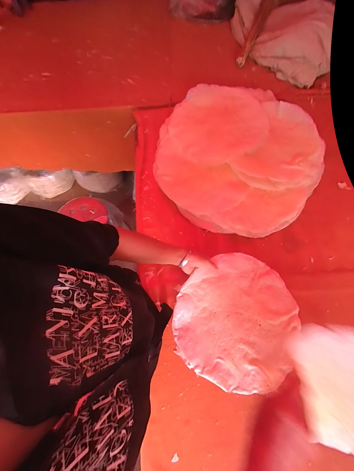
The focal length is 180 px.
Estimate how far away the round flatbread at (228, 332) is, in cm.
49.9
